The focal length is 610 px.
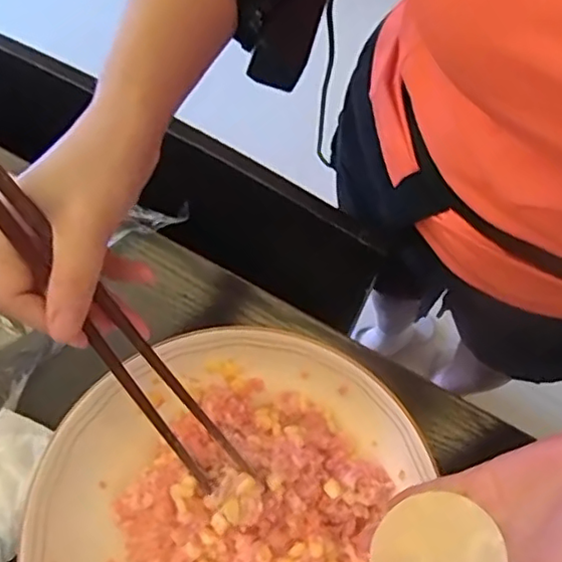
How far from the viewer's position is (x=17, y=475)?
1.503 feet

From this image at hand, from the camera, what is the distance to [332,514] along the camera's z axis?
40.6 cm

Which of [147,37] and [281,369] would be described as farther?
[281,369]

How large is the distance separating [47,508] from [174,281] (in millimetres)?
198

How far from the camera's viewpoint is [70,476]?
40.3 cm

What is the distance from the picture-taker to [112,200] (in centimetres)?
29.8

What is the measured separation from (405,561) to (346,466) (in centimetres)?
8.7

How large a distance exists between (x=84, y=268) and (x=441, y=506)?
0.226 metres

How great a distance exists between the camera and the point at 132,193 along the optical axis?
30.6 cm

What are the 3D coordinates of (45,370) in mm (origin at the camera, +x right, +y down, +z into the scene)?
(-184, 72, 488)

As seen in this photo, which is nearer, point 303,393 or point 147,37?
point 147,37

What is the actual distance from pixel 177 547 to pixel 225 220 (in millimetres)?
380

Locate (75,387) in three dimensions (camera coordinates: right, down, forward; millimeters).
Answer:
(-164, 87, 497)

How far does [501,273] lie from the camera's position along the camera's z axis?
1.314 ft

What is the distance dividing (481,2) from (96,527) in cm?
38.6

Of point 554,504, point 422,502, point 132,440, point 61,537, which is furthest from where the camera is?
point 132,440

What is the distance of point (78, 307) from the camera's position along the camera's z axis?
294mm

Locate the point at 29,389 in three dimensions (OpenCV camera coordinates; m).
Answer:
(-0.193, 0.085, 0.480)

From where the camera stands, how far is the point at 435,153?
1.236ft

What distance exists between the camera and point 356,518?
1.324 ft

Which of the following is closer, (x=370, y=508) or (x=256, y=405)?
(x=370, y=508)

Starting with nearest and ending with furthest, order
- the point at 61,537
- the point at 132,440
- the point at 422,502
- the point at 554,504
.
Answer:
the point at 554,504 → the point at 422,502 → the point at 61,537 → the point at 132,440

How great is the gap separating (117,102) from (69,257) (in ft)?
0.252
